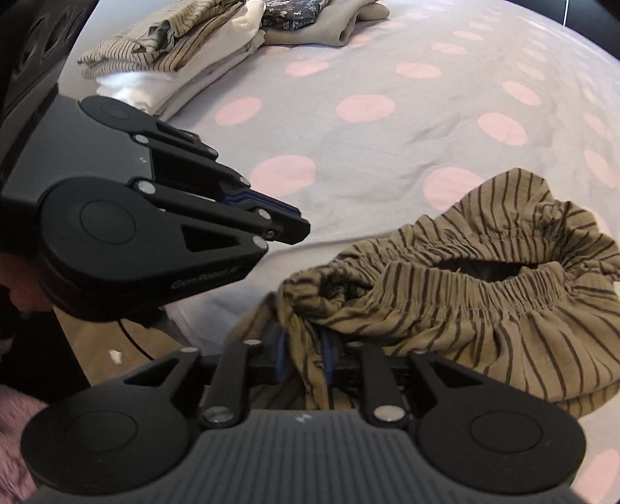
Q: distance camera the point at 371,213
Give it in mm.
A: 268 mm
Q: Of the two, the point at 503,112 and the point at 393,402, which one is farther back?
A: the point at 503,112
Q: What's the camera depth reading for the point at 290,53 (mm)?
A: 463 mm
Q: Kindly provide the distance between the point at 393,402 and the point at 503,112. Give it in mm.
A: 434 mm
Q: the depth at the point at 527,92 (mm)?
A: 320 mm
Q: the depth at the point at 256,34 (mm)?
A: 436 mm
Q: How far away does the point at 338,230 sit from the point where this was shot (mm)?
A: 267 mm
Q: I'd like to know the distance between the point at 527,92 and the point at 290,53. Give it in mm.
A: 448 mm
